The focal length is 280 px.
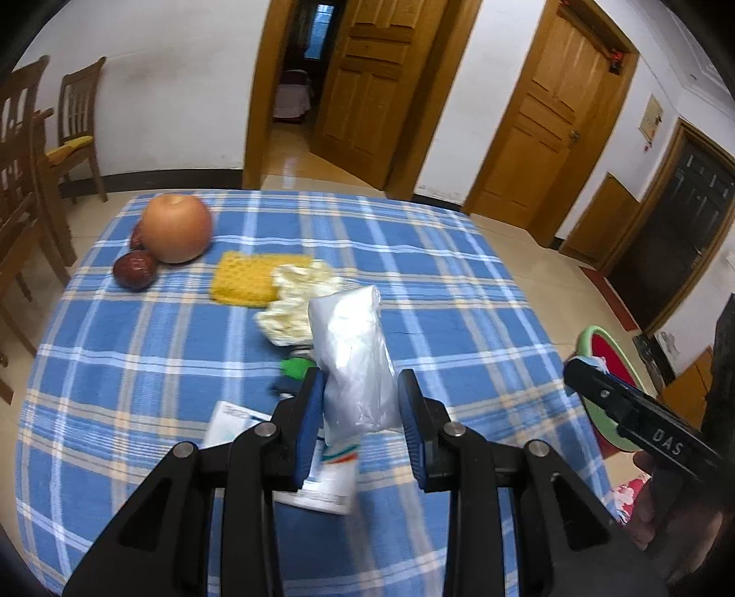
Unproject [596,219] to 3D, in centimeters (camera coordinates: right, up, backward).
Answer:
(203.4, 73.9, -176.9)

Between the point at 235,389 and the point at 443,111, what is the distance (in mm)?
1558

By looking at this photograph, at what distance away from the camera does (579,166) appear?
4.890 feet

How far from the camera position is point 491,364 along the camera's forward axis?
0.242 metres

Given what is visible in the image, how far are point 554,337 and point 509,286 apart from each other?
1.185 metres

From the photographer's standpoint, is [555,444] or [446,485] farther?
[555,444]

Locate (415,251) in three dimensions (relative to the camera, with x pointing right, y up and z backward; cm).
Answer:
(6.1, 6.2, -33.1)

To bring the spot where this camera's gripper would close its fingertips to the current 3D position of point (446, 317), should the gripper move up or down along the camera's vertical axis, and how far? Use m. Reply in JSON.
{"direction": "up", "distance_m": 0.022}

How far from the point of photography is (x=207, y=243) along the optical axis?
0.239 m

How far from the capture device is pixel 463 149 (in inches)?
53.86

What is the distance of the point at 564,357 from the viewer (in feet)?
3.662

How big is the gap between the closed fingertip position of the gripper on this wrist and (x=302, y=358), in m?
0.067

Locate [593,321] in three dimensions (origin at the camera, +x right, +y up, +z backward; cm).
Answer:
(156.5, -11.8, -145.6)

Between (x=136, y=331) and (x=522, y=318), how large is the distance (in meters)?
0.393

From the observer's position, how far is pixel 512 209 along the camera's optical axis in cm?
193.9

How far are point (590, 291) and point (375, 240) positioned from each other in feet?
7.591

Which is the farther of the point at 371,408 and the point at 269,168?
the point at 269,168

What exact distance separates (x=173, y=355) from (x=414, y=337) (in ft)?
0.649

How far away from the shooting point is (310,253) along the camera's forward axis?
0.284m

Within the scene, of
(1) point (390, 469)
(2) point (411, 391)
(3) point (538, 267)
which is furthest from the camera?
(3) point (538, 267)

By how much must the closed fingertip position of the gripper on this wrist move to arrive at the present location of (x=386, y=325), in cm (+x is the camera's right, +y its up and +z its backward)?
(1.9, 1.6, -11.4)

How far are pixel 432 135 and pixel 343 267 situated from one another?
139.1 cm

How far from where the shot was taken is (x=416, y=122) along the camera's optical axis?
1.289 m

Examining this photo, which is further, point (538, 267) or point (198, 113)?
point (538, 267)

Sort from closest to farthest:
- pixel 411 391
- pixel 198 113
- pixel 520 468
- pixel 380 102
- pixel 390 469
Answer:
pixel 520 468 < pixel 411 391 < pixel 390 469 < pixel 198 113 < pixel 380 102

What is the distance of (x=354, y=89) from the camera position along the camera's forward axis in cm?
150.9

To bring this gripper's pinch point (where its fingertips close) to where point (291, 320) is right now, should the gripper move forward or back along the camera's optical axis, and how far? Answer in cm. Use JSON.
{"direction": "forward", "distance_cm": 4.9}
